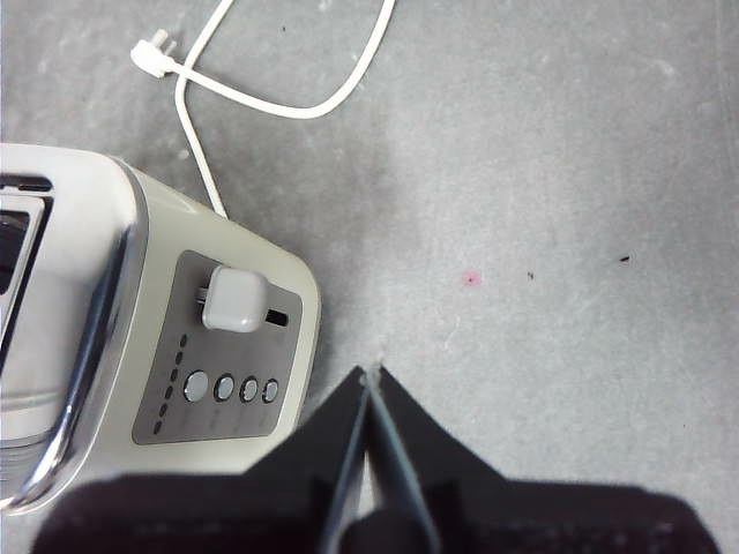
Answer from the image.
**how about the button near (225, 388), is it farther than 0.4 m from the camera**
No.

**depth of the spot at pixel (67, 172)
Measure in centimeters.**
22.1 cm.

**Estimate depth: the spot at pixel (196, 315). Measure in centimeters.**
23.6 cm.

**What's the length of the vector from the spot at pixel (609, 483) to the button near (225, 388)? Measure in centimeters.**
21.0 cm.

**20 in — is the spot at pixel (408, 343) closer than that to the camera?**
Yes.

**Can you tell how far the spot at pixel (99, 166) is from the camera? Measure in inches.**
8.7 in.

